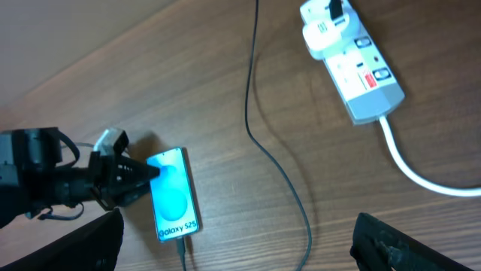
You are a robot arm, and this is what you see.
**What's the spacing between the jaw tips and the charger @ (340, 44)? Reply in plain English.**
The charger @ (340, 44) is 0.302 m away.

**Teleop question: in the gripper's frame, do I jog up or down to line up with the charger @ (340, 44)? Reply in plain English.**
Shift up.

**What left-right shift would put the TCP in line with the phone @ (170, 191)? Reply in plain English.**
It comes to 0.115 m left.

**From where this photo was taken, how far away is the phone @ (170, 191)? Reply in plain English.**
About 0.409 m.

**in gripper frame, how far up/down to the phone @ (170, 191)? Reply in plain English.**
Go 0.185 m down.

